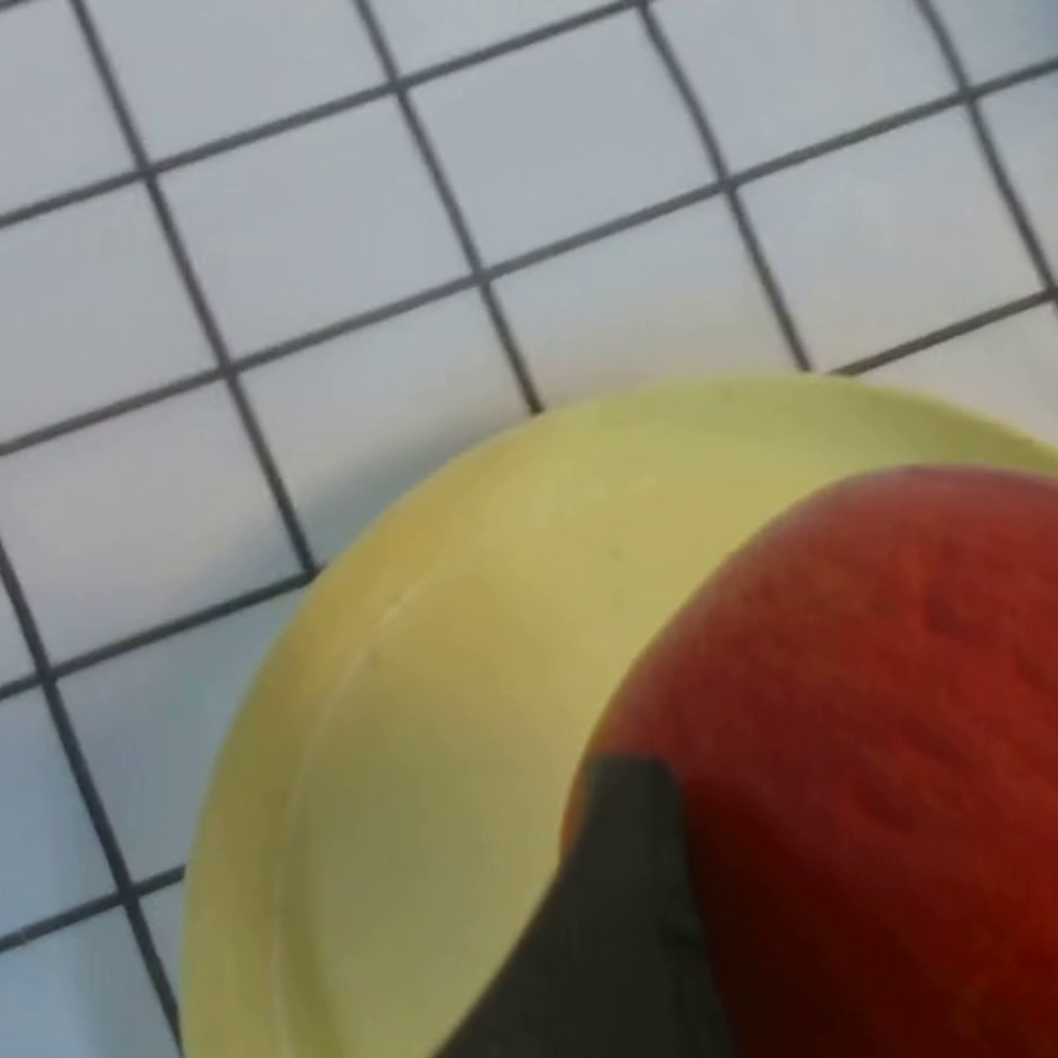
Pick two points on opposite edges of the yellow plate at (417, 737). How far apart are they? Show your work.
True size ≈ 14.9 cm
Edge pixels: (182, 986), (863, 384)
Size in the image = √((863 − 182)² + (986 − 384)²) = 909 px
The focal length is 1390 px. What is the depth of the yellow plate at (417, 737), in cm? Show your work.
Distance from the camera = focal length × true size ÷ size in the image = 1390 × 14.9 ÷ 909 = 22.8 cm
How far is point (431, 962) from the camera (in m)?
0.239
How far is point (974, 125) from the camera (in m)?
0.271
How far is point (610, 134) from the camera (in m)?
0.265
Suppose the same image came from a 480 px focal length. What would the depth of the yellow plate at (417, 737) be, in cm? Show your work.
Distance from the camera = focal length × true size ÷ size in the image = 480 × 14.9 ÷ 909 = 7.9 cm
